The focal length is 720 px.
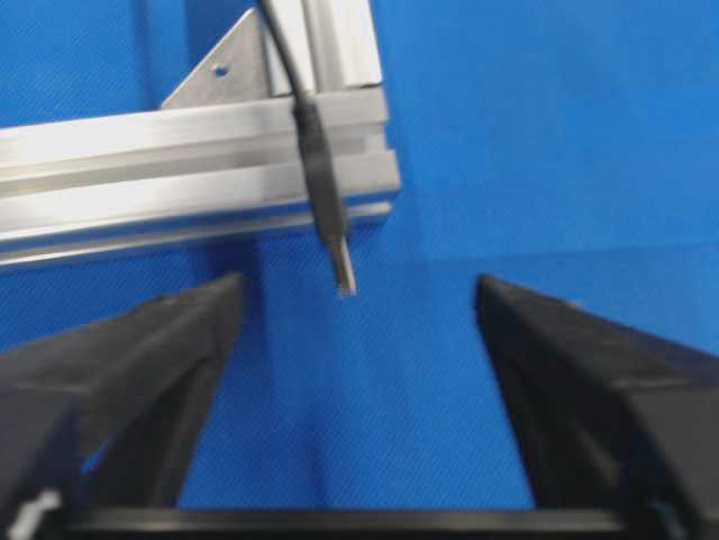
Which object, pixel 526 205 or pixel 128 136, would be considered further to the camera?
pixel 526 205

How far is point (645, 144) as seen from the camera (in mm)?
233

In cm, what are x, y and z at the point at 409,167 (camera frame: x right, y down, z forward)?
(2.0, -3.1, 22.4)

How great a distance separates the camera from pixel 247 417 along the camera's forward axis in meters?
0.199

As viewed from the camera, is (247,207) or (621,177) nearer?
(247,207)

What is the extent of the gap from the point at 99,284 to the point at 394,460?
9.8 cm

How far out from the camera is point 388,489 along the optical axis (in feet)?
0.647

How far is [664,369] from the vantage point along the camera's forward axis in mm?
89

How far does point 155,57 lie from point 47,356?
15.5 centimetres

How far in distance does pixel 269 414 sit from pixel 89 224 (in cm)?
7.1

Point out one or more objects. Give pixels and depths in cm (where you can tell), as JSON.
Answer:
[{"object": "bracket", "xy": [226, 72], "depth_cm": 20.4}, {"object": "plug", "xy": [326, 208]}]

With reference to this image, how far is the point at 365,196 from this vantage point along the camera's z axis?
0.656 ft

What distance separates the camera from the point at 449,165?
8.87 inches

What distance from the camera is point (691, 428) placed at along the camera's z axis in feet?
0.249

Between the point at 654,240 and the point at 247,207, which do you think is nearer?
the point at 247,207

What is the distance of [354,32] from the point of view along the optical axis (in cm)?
20.4

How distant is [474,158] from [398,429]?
0.088 m

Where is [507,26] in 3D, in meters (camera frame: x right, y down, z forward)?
(0.054, -0.080, 0.241)
